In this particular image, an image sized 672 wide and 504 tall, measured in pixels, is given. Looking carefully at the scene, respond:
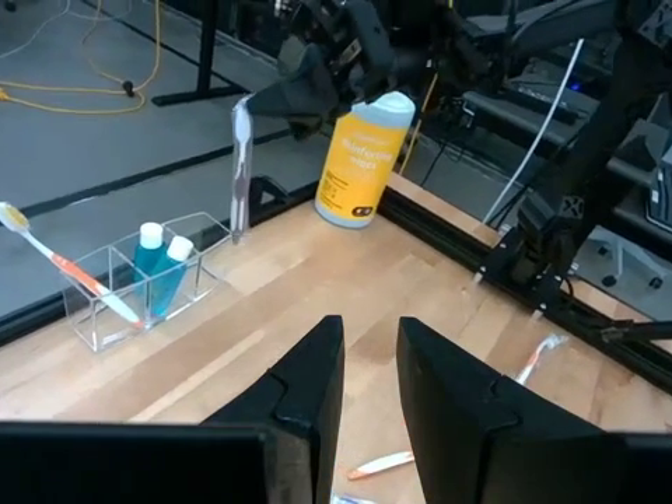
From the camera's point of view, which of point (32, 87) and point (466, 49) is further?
point (32, 87)

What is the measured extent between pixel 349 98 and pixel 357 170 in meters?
0.30

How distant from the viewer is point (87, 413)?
1.345 feet

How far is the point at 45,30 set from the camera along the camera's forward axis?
3237 mm

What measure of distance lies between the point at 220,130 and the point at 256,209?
226.8 cm

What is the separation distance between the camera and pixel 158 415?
42.9 cm

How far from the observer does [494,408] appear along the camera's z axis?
0.06 meters

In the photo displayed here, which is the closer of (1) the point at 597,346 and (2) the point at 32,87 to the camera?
(1) the point at 597,346

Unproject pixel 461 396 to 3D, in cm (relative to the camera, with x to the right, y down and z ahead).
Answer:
(1.9, 2.2, 6.8)

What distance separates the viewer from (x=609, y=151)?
0.60 m

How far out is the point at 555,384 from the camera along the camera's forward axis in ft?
2.02

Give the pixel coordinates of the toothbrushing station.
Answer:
[86,300]

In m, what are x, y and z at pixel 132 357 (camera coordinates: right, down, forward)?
(-0.214, 0.111, 0.468)

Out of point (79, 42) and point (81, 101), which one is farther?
point (79, 42)

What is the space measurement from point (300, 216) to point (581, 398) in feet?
1.61

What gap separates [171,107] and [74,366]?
2.75m

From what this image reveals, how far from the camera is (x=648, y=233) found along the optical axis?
991 millimetres

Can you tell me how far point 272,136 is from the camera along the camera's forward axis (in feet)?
9.67
